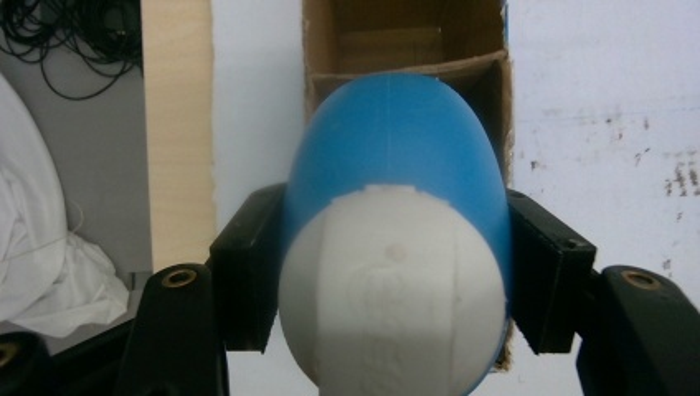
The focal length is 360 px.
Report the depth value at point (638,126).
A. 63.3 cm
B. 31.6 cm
B
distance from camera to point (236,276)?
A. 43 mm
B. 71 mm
B
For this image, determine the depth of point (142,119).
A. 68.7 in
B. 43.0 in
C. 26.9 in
B
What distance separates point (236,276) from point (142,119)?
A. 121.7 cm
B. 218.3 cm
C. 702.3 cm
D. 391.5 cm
A
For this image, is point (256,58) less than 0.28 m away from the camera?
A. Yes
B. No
B
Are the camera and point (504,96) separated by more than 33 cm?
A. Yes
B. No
B
